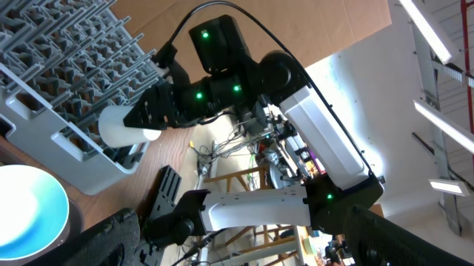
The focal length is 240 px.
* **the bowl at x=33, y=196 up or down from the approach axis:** down
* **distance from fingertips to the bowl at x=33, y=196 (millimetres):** 407
